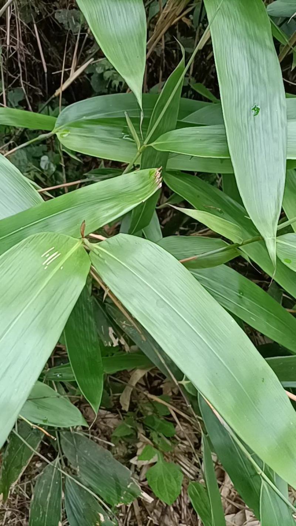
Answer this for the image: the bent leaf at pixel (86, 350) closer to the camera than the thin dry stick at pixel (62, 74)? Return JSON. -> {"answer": true}
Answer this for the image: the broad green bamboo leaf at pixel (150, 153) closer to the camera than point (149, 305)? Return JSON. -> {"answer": false}
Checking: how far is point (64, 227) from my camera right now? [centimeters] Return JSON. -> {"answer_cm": 35.9}
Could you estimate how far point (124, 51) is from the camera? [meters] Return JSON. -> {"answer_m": 0.393}
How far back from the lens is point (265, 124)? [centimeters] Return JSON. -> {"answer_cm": 39.9}
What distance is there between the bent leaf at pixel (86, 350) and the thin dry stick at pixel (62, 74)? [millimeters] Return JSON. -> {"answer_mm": 398}
